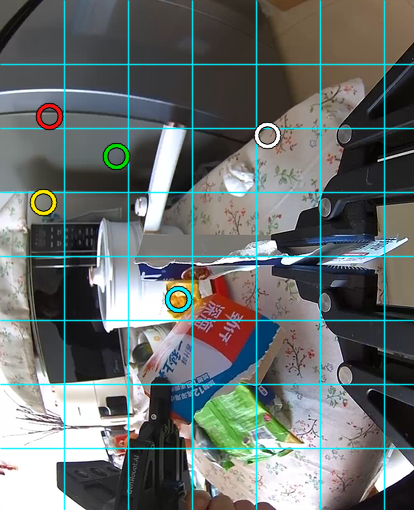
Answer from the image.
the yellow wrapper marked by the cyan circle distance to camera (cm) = 36.1
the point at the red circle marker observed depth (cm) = 31.9
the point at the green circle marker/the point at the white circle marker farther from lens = point at the green circle marker
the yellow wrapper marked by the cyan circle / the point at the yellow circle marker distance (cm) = 68.0
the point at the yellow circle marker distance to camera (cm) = 63.0
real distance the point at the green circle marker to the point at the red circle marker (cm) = 25.7
